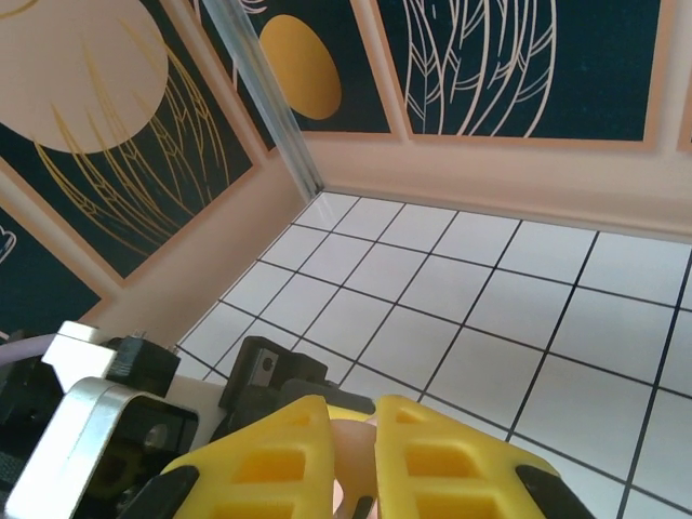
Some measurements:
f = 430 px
The 3D distance between the surface at (105, 27) and the surface at (158, 70) comes to 3 inches.
The camera depth at the surface at (147, 436) is 5 inches.
From the camera's viewpoint, the farther of the surface at (105, 27) and the surface at (151, 404) is the surface at (105, 27).
In this image, the depth of the surface at (151, 197) is roughly 27 inches.
The distance from the camera to the surface at (158, 70) is 25 inches.
From the surface at (147, 436) to the surface at (341, 351) it is 17 inches.
The estimated depth of the surface at (51, 324) from the camera is 24 inches.
